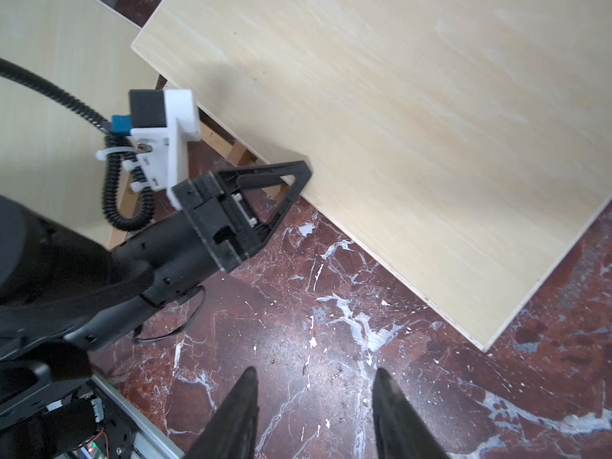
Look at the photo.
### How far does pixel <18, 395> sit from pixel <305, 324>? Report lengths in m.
0.226 meters

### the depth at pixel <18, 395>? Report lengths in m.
0.154 meters

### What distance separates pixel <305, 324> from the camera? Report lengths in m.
0.307 meters

